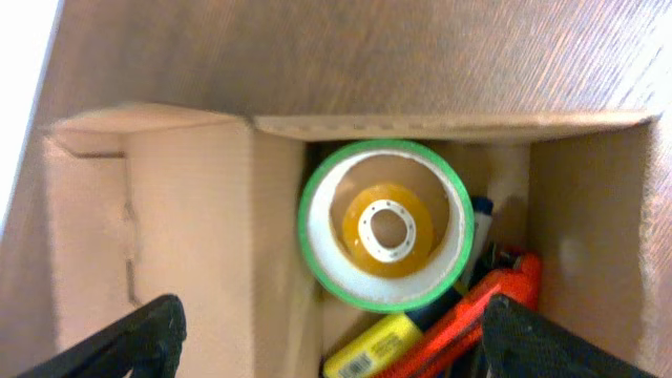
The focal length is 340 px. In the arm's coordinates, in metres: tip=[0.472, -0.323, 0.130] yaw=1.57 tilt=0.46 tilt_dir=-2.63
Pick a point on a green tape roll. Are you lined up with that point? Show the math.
Green tape roll: pixel (370, 292)
Spot straight below the gripper: (380, 233)
Offset right in the image ≈ -0.002 m
Offset up in the image ≈ -0.029 m
Image right, in the arm's axes = (cos(yaw), sin(yaw)) = (cos(1.57), sin(1.57)) = (0.001, 1.000)
Image up, in the arm's axes = (-sin(yaw), cos(yaw)) = (-1.000, 0.001)
Move = offset right * image right + offset up * image up = -0.002 * (0.001, 1.000) + (-0.029) * (-1.000, 0.001) = (0.029, -0.002) m
Target = tip + move = (0.472, -0.323) + (0.029, -0.002) = (0.501, -0.325) m
Distance to move = sqrt(0.029^2 + (-0.002)^2) = 0.029 m
Lined up (within 0.02 m)? 0.029 >= 0.02, so no
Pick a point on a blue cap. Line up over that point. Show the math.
Blue cap: pixel (481, 203)
Spot straight below the gripper: (380, 233)
Offset right in the image ≈ 0.059 m
Offset up in the image ≈ 0.020 m
Image right, in the arm's axes = (cos(yaw), sin(yaw)) = (cos(1.57), sin(1.57)) = (0.001, 1.000)
Image up, in the arm's axes = (-sin(yaw), cos(yaw)) = (-1.000, 0.001)
Move = offset right * image right + offset up * image up = 0.059 * (0.001, 1.000) + 0.020 * (-1.000, 0.001) = (-0.020, 0.059) m
Target = tip + move = (0.472, -0.323) + (-0.020, 0.059) = (0.452, -0.264) m
Distance to move = sqrt((-0.020)^2 + 0.059^2) = 0.062 m
Already lined up (within 0.02 m)? 0.062 >= 0.02, so no
